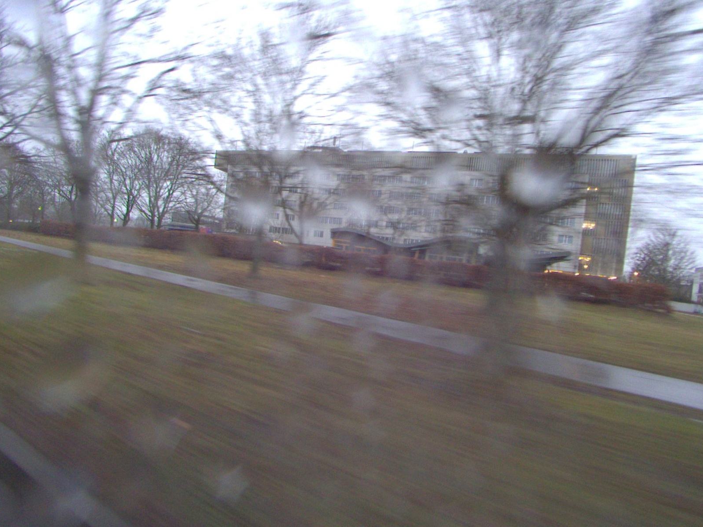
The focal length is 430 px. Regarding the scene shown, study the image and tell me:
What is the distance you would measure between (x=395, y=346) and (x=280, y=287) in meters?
11.4

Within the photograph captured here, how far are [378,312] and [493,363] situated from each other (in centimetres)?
728

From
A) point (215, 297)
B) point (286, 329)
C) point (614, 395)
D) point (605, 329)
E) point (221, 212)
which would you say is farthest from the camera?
point (221, 212)

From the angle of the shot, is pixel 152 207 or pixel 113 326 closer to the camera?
pixel 113 326

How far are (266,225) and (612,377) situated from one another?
17.4 meters

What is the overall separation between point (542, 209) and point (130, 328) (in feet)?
19.2

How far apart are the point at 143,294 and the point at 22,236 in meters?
39.5

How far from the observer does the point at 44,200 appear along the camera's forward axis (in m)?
61.5

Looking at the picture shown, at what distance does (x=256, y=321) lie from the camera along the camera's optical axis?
8.44 metres

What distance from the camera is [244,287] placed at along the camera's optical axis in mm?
16000

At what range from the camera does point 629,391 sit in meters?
6.06

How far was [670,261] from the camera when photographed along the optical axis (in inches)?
2380

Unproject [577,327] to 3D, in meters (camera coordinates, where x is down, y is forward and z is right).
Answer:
(2.26, 15.47, 8.24)

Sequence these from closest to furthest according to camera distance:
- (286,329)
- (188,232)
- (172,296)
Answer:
1. (286,329)
2. (172,296)
3. (188,232)

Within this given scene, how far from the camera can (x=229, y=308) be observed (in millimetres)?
9630

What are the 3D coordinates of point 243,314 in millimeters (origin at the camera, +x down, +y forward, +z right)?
(1013, 8918, -2214)

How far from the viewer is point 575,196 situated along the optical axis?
213 inches

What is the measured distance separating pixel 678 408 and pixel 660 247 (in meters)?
67.0

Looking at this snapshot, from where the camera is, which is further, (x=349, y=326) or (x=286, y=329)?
(x=349, y=326)

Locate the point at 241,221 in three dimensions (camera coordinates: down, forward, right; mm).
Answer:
(-4371, 47138, -11789)

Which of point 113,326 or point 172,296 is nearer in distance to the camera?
point 113,326

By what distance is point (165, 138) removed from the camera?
11.2 m

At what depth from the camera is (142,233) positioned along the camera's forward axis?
47595mm
